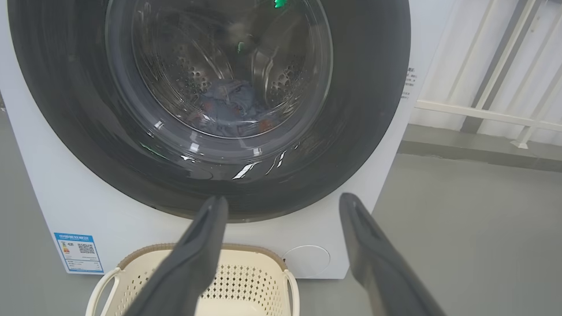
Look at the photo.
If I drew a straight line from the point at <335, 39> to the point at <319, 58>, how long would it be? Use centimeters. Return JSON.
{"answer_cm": 3.6}
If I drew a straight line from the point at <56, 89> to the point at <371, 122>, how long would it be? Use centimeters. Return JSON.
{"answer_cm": 40.1}
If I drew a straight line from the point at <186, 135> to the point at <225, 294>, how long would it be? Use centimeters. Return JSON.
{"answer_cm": 33.1}
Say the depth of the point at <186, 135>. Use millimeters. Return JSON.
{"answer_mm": 458}
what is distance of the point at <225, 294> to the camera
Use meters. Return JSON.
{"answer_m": 0.573}
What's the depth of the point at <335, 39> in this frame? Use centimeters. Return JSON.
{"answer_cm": 35.4}
